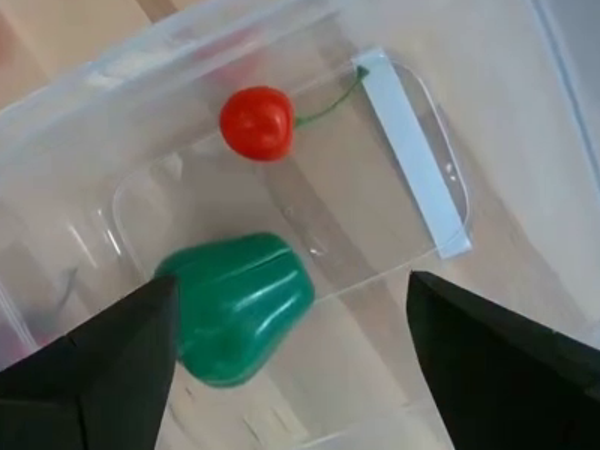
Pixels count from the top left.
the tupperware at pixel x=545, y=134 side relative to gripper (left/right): right
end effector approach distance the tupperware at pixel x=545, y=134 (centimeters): 8
